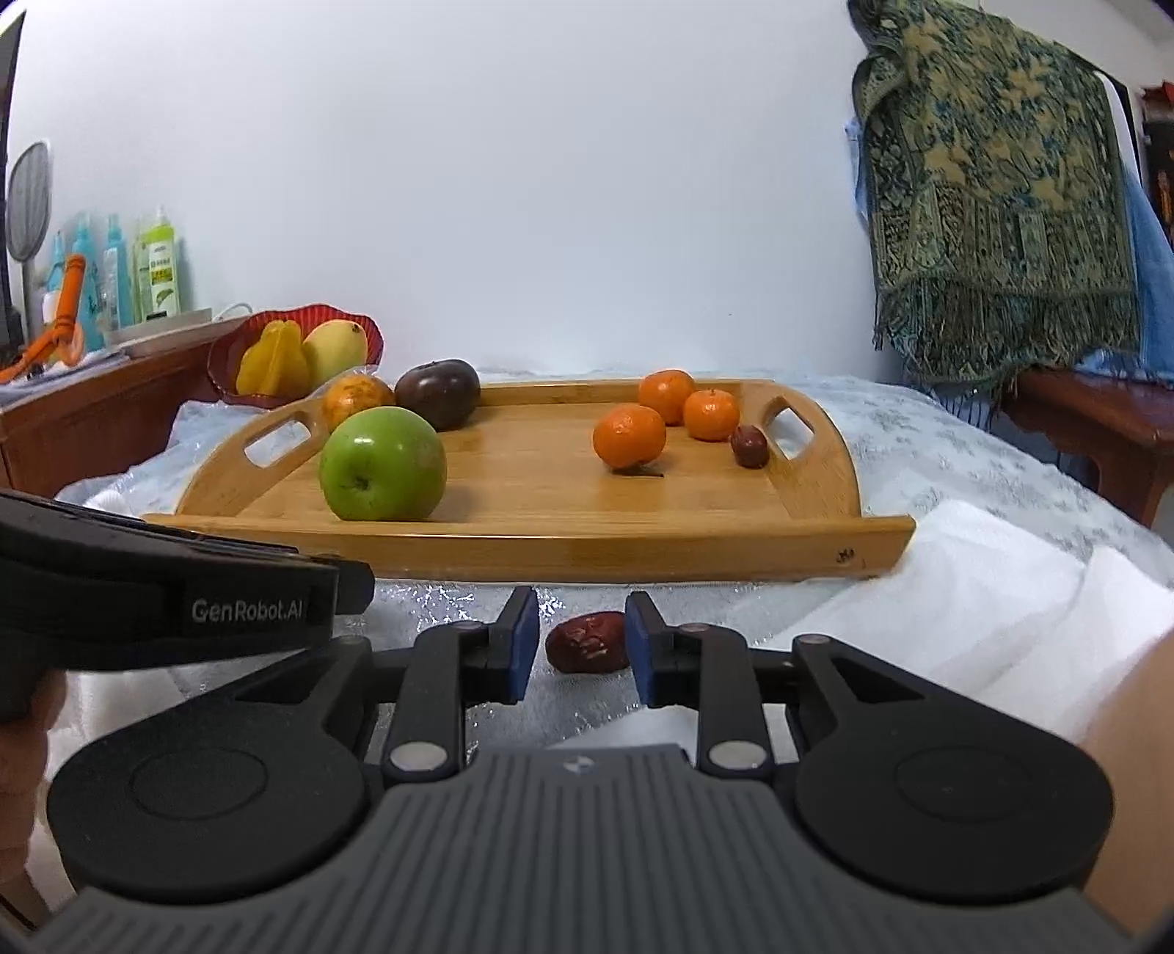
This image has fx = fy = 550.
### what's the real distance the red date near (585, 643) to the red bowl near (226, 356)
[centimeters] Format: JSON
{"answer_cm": 61.3}

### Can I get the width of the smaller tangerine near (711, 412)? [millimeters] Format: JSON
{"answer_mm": 36}

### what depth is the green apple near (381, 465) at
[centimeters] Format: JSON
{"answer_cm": 22.2}

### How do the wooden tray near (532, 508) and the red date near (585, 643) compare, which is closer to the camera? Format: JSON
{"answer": "red date"}

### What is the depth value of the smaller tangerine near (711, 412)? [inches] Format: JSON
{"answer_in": 13.3}

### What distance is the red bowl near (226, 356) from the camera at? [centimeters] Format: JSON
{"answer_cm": 55.3}

